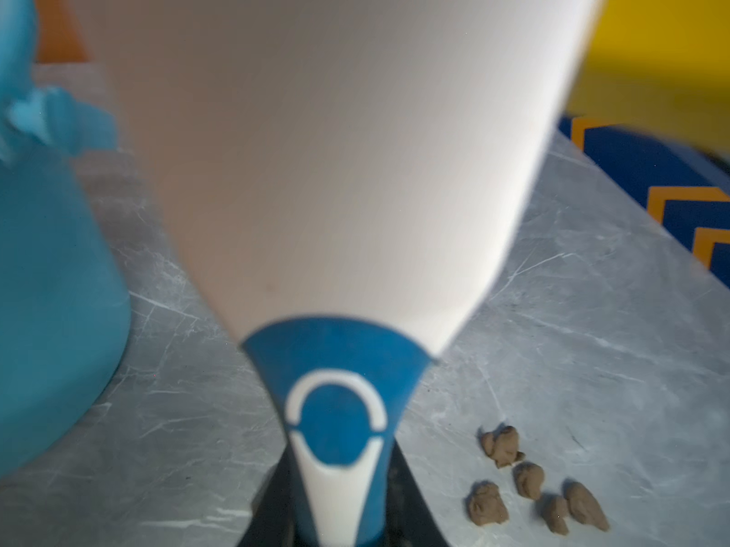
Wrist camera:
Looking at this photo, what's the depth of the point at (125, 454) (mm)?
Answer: 170 mm
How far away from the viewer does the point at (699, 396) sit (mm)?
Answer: 328 mm
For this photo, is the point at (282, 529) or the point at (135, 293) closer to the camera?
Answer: the point at (282, 529)
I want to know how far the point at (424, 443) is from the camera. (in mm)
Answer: 226 mm
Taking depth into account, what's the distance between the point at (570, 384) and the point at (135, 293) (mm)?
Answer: 366 mm
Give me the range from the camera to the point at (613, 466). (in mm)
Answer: 264 mm
